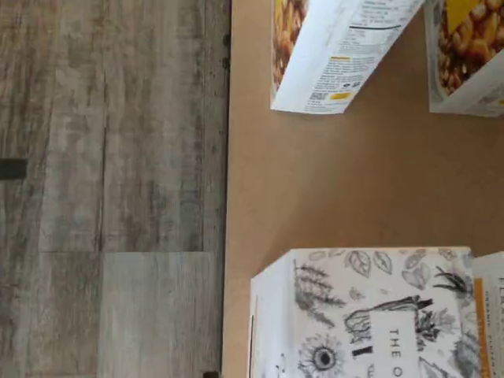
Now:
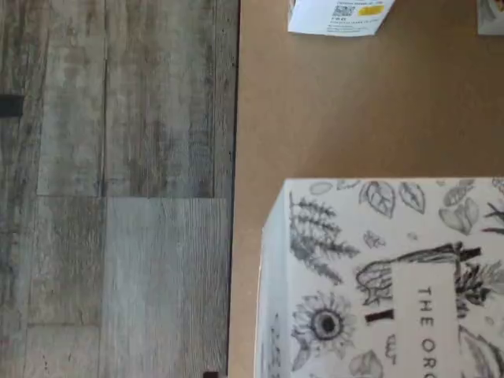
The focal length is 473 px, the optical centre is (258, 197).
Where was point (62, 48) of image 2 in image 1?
[65, 116]
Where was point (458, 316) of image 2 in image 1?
[418, 349]
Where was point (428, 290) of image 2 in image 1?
[396, 331]
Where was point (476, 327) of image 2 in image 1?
[431, 357]
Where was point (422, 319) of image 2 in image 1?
[392, 352]
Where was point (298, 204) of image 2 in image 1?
[301, 268]
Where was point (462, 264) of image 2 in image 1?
[419, 311]
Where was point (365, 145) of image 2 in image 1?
[338, 206]
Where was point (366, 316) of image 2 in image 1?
[352, 351]
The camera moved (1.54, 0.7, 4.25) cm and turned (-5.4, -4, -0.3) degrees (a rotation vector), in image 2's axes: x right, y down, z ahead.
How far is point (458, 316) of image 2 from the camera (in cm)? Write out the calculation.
Match in image 1: (418, 349)
Lens distortion: small
Without the rotation = (418, 349) rotated by (5.4, 4, 0.3) degrees = (450, 305)
Shift in y = 305 - 316 = -11 px
Pixels from centre = 305 - 197 = 108 px
Depth = (focal length · move down - pixels from centre · move ahead) / shift = (473 · 0.7 - 108 · 4.25) / (-11) = (331.1 - 459) / (-11) = -127.9 / (-11) = 11.6 cm
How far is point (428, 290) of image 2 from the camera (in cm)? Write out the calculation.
Match in image 1: (396, 331)
Lens distortion: small
Without the rotation = (396, 331) rotated by (5.4, 4, 0.3) degrees = (429, 287)
Shift in y = 287 - 290 = -3 px, too small to triangulate
Depth ≈ 11.3 cm
